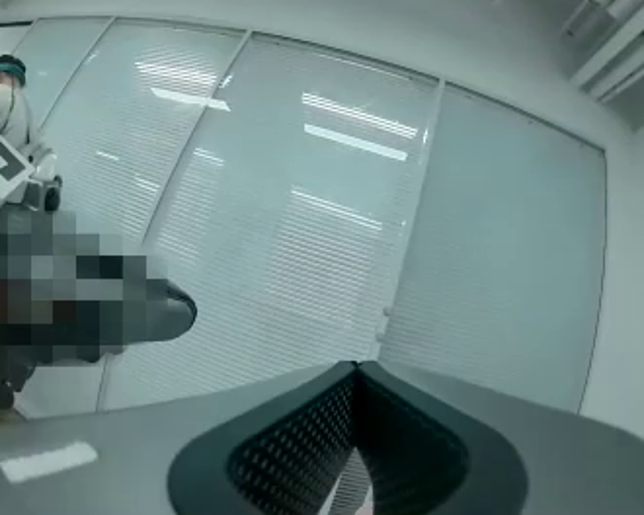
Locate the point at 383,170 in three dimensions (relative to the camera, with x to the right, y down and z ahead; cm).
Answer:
(26.3, -37.7, 122.7)

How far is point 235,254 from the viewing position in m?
1.204

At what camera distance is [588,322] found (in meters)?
1.091

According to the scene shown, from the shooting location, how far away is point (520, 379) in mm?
1081

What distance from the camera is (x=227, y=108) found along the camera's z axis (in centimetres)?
130.4

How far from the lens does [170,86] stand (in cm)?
134.0

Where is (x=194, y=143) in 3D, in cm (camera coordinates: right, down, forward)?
(-60.6, -51.6, 128.5)

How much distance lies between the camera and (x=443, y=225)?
1.191m

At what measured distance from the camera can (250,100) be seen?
130.3cm

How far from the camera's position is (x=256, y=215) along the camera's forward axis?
1223 mm

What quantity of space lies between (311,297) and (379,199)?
0.491 m

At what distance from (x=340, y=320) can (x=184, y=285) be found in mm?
651

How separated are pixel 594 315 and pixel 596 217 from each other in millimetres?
520

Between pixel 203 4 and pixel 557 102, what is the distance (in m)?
2.228

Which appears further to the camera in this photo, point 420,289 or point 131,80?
point 131,80

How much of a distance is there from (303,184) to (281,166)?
12.7cm

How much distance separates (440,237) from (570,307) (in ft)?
2.449

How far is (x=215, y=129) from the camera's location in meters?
1.290

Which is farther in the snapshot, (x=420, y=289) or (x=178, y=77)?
(x=178, y=77)

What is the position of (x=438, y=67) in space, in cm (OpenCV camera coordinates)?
(59.4, -100.2, 129.0)
